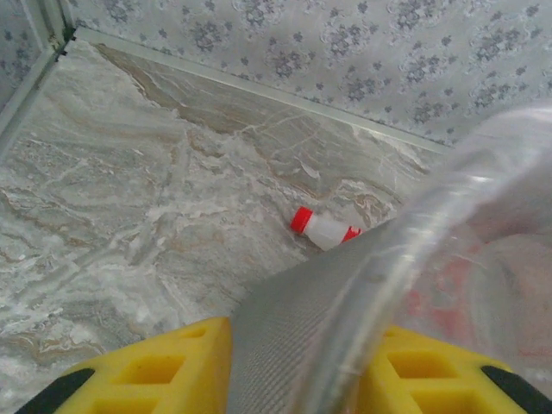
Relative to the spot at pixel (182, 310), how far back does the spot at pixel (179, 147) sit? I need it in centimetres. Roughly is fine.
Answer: 7 cm
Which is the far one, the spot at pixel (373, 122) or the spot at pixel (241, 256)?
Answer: the spot at pixel (373, 122)
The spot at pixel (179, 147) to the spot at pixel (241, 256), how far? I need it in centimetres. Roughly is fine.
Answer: 16 cm
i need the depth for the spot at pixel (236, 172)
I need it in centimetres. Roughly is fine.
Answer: 42 cm
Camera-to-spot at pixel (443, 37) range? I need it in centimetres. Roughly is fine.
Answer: 42 cm
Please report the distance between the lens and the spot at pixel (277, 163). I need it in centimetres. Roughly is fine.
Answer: 45 cm
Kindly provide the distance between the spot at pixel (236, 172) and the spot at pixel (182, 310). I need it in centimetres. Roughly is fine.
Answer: 17 cm
